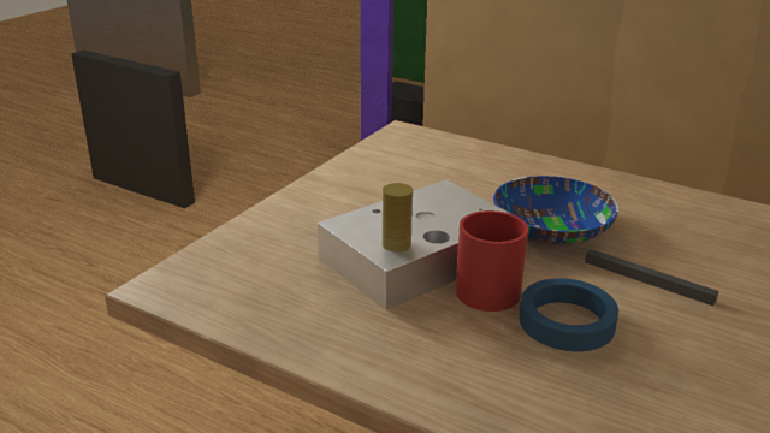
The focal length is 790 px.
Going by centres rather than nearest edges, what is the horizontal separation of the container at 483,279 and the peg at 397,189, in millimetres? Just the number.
107
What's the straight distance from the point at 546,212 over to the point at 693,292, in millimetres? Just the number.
241
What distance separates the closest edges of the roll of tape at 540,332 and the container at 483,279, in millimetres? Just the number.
8
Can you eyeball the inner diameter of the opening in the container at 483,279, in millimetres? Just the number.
67
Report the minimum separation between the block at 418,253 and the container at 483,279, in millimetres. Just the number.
4
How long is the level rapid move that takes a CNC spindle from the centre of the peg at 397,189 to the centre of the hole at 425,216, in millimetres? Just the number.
78
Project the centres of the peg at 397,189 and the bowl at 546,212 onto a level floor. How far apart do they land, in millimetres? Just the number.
245
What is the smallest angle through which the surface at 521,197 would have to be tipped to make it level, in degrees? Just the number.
43
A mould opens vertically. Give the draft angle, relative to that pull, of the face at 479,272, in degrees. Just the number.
0
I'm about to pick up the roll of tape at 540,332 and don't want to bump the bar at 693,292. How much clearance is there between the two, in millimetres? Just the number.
77
